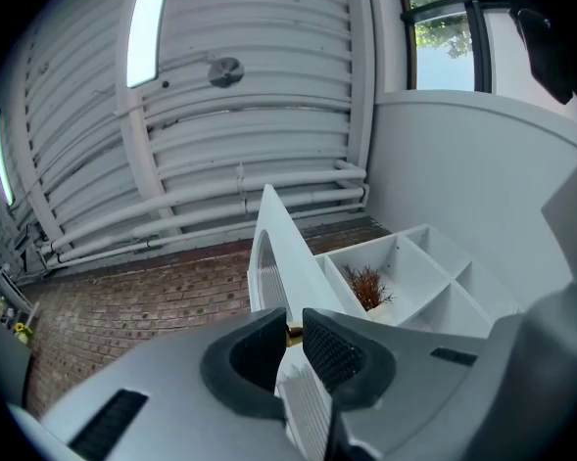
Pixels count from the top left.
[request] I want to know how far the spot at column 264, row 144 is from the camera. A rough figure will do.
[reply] ~117 cm
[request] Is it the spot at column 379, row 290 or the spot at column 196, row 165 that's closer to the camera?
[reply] The spot at column 379, row 290
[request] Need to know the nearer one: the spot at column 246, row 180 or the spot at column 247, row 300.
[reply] The spot at column 247, row 300
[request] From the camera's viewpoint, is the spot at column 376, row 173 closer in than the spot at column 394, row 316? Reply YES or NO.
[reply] NO
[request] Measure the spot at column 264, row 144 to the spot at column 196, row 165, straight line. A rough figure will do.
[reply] ~61 cm
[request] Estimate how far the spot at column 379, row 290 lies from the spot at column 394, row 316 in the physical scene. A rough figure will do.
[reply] ~19 cm
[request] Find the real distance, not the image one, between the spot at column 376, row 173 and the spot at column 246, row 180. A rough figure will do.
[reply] ~114 cm
